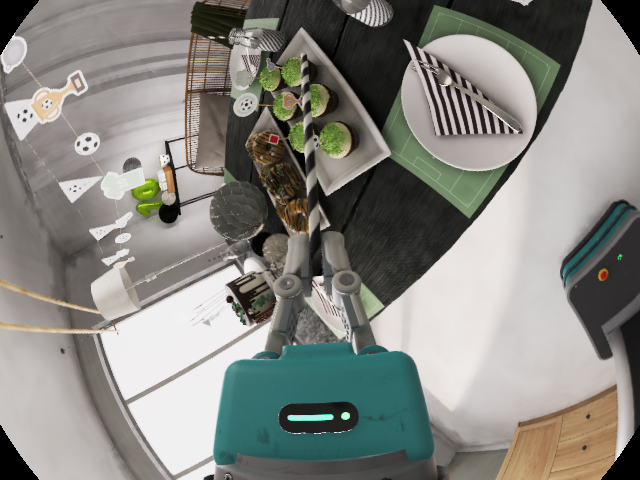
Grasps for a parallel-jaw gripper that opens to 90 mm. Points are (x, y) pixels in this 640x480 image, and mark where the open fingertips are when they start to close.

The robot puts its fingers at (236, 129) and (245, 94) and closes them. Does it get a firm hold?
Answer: No

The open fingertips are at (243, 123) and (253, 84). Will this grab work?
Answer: Yes

